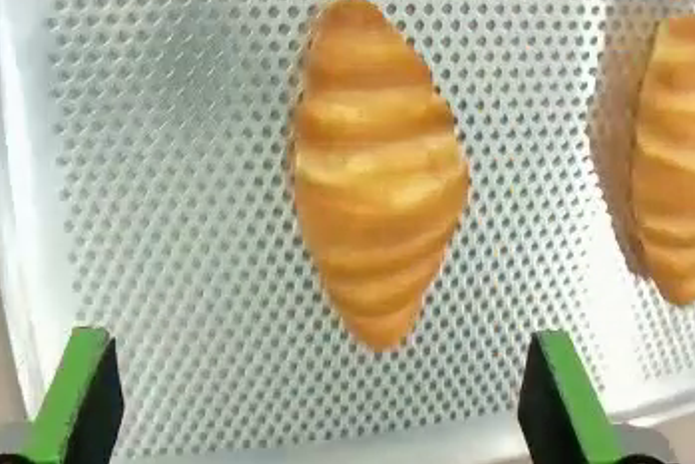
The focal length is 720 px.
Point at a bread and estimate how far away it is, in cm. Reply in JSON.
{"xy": [379, 160], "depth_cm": 25.9}
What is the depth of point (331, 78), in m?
0.26
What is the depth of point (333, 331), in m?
0.32
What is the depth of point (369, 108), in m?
0.26
